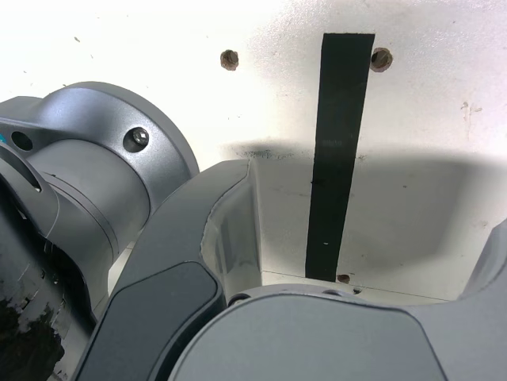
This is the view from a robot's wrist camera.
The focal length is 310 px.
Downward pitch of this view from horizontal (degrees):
53 degrees
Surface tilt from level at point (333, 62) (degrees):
0 degrees
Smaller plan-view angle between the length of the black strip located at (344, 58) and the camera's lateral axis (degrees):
87 degrees
